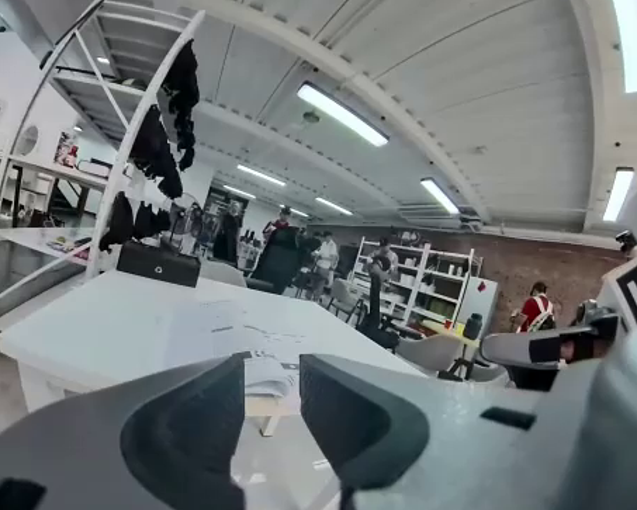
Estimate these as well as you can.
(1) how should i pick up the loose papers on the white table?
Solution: slide them gently to the table edge and pinch them lightly so they don't crease or tear.
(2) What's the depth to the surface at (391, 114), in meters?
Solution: 2.01
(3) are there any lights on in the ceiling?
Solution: yes, several long ones
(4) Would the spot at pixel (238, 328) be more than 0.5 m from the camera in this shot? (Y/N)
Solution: N
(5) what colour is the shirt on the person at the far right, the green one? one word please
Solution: red
